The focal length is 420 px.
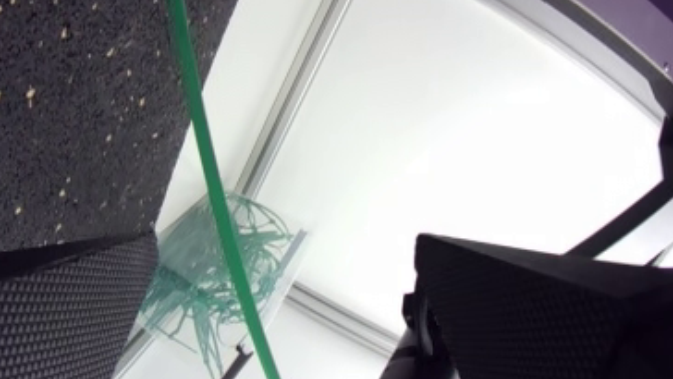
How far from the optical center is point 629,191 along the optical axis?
0.684 m

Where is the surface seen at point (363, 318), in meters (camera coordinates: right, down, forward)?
(0.064, 0.292, 0.916)

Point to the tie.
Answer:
(220,209)

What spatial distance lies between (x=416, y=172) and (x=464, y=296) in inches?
27.40

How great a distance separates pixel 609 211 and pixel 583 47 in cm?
33.8

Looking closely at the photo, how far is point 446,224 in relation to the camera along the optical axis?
794 mm

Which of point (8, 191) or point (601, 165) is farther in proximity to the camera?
point (601, 165)

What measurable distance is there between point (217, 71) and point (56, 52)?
0.238 m

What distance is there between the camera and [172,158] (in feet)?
1.236

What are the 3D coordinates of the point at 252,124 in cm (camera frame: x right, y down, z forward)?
(-13.6, -10.4, 66.5)

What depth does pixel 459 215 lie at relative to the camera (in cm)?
78.1

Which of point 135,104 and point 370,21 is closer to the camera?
point 135,104

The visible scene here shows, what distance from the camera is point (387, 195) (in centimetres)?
79.4

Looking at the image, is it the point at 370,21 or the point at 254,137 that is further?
the point at 254,137

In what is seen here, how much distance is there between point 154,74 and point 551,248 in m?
0.783

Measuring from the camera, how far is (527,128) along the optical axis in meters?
0.686

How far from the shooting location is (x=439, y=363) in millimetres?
266

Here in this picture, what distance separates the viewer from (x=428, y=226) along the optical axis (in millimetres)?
803
